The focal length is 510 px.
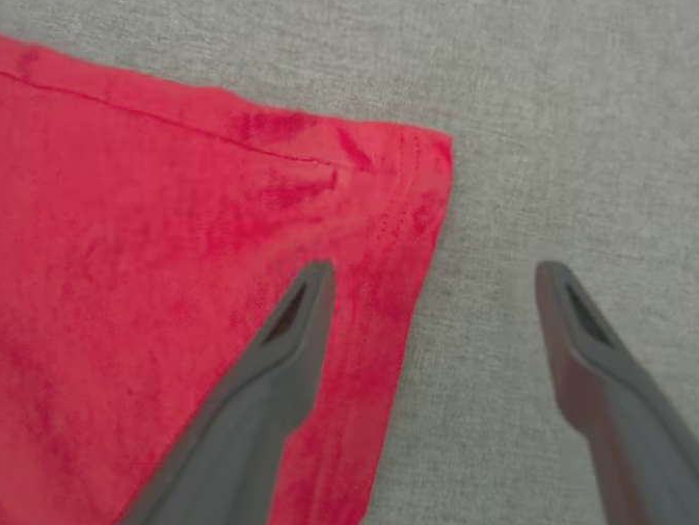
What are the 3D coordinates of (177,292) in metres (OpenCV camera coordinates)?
(-0.051, 0.009, 0.162)

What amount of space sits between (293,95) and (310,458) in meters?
0.116

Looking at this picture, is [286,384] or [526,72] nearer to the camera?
[286,384]

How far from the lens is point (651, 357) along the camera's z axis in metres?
0.160

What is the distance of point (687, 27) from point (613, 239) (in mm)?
94

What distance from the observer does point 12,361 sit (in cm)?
16.2

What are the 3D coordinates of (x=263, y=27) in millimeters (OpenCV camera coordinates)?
(-29, -80, 176)

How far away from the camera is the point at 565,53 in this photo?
0.174 meters

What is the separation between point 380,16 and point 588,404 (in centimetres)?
15.0

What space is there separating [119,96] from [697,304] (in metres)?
0.205

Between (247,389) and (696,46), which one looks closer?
(247,389)

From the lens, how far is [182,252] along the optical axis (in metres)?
0.164

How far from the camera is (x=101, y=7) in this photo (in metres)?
0.178

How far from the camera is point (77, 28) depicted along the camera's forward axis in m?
0.177

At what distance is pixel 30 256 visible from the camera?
0.165m

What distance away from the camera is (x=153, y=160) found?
0.168 metres

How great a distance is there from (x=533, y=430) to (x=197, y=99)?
15.1 centimetres

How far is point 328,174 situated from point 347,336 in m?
0.052

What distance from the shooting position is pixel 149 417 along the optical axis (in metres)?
0.159

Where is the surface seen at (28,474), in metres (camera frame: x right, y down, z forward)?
(-0.092, 0.061, 0.159)
